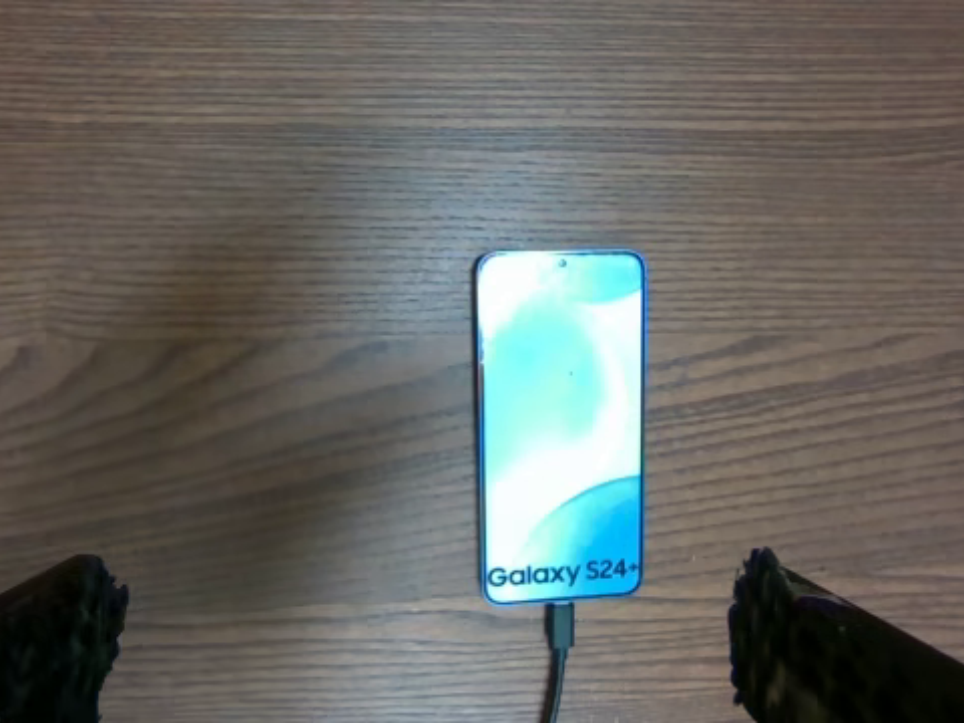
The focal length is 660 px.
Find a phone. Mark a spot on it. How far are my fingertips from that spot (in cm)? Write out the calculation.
Where the fingertips would meet: pixel (427, 593), depth ≈ 9.5 cm
Phone: pixel (559, 298), depth ≈ 28.5 cm
Forward = object depth − fingertip depth = 28.5 − 9.5 = 19.0 cm
Right of the fingertips ≈ 5.6 cm
Down from the fingertips ≈ -6.2 cm
Straight-line distance = √(forward² + right² + down²) = √(19.0² + 5.6² + (-6.2)²) = 20.8 cm
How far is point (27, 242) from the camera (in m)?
0.265
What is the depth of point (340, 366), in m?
0.285
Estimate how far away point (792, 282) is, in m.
0.307
